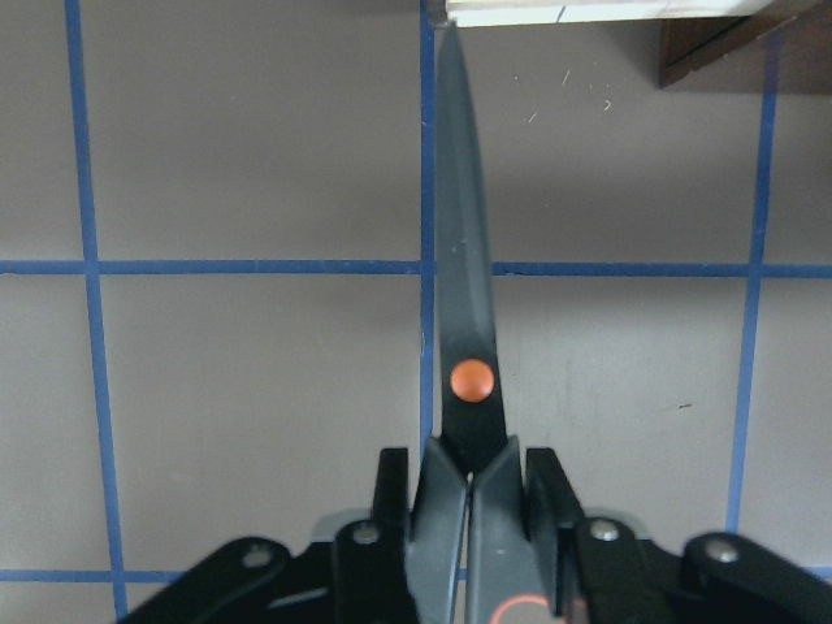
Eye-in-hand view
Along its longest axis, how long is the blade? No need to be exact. Approximately 10 cm
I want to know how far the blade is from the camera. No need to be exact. Approximately 14 cm
